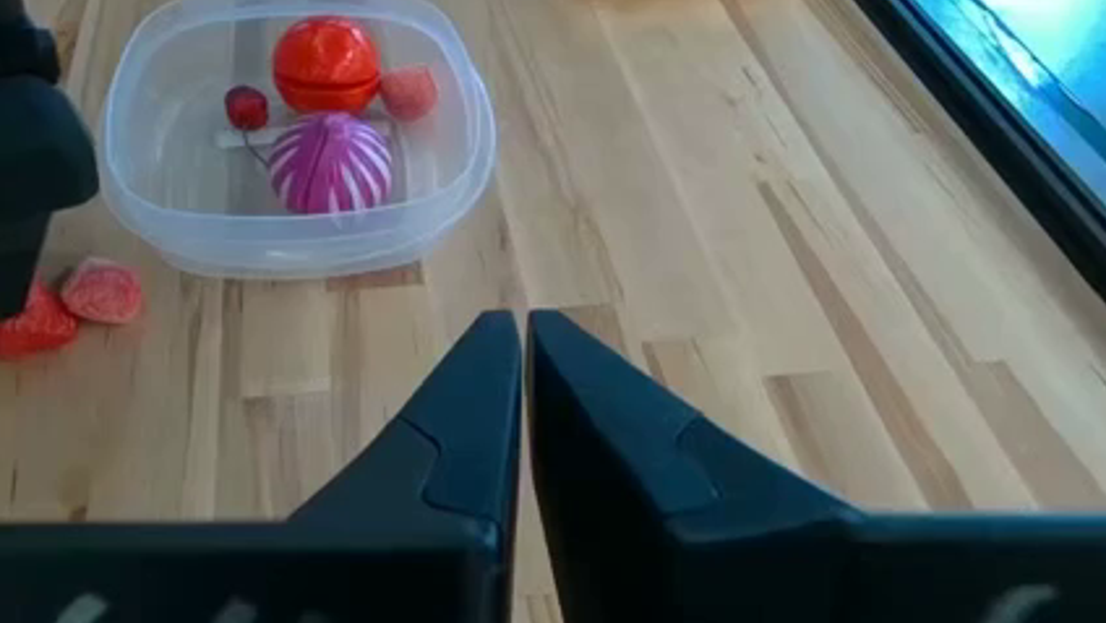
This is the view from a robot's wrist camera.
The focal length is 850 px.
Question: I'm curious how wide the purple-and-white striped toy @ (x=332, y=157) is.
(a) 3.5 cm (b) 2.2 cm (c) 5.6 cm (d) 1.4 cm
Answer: (c)

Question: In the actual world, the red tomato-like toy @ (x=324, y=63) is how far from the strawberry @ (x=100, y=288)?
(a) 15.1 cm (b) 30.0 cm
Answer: (a)

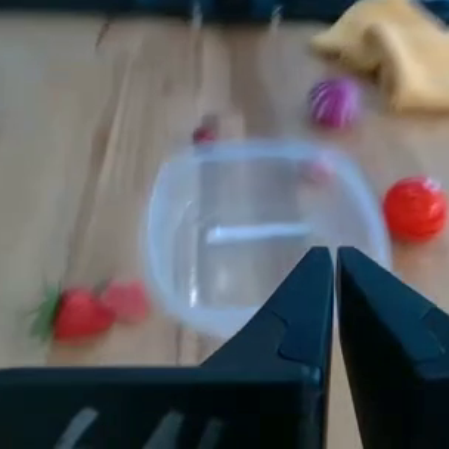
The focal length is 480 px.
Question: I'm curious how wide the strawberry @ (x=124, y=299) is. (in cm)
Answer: 3.1 cm

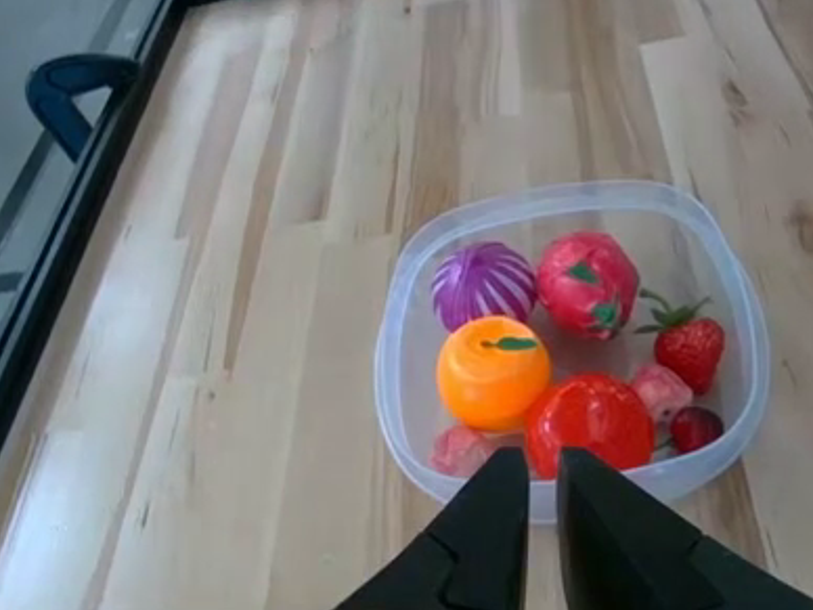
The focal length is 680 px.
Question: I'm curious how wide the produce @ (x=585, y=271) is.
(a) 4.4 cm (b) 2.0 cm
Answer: (a)

